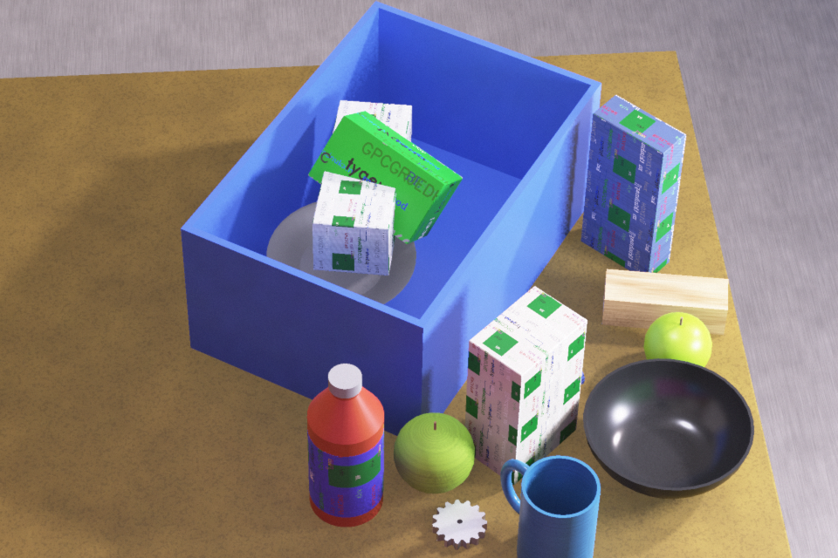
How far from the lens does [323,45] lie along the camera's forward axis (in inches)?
142.13

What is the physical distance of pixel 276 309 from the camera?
2245 mm

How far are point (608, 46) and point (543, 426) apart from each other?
1488 millimetres

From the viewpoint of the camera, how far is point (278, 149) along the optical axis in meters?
2.355

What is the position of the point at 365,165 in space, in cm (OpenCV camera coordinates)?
(-5.2, -11.1, 230.4)

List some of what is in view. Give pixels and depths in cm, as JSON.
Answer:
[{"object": "bottle", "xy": [346, 450], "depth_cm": 212.6}, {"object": "box", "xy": [632, 186], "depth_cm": 235.7}]

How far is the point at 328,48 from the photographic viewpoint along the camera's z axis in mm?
3606

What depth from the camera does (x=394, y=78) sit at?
8.259ft

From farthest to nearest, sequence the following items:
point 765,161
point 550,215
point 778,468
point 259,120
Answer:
point 765,161, point 778,468, point 259,120, point 550,215

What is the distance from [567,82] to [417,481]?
460 millimetres

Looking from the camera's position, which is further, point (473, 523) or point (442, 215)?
point (442, 215)

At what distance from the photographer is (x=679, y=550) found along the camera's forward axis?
7.205 ft

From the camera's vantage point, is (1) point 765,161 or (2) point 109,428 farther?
(1) point 765,161

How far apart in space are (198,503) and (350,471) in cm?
16.8

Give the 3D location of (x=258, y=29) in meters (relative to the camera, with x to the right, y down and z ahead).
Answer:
(-0.246, -0.384, 3.634)

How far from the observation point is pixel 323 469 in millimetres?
2155

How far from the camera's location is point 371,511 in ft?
7.239

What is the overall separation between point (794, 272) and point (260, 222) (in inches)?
45.04
